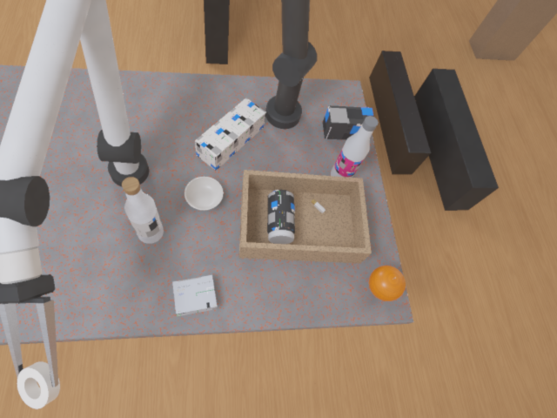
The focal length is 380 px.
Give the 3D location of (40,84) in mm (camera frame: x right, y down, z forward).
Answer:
(-337, -177, 529)

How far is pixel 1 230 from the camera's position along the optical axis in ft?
1.632

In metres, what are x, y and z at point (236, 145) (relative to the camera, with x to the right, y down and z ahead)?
(-0.111, -0.167, 0.999)

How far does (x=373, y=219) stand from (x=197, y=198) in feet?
1.513

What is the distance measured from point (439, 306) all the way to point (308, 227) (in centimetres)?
107.3

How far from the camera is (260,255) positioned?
884mm

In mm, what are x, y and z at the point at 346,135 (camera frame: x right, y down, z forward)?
(195, -209, 1080)

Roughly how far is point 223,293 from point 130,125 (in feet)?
1.728

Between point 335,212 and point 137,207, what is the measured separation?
1.621ft

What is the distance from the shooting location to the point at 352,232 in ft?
3.179

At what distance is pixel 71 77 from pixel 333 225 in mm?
841

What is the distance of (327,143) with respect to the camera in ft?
3.564

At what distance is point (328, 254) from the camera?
879 mm

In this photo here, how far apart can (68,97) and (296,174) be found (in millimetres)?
666

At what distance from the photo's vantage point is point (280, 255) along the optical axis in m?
0.884

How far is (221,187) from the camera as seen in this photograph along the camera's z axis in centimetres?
94.6

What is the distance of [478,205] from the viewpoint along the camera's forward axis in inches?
78.34

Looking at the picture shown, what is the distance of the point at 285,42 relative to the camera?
33.98 inches
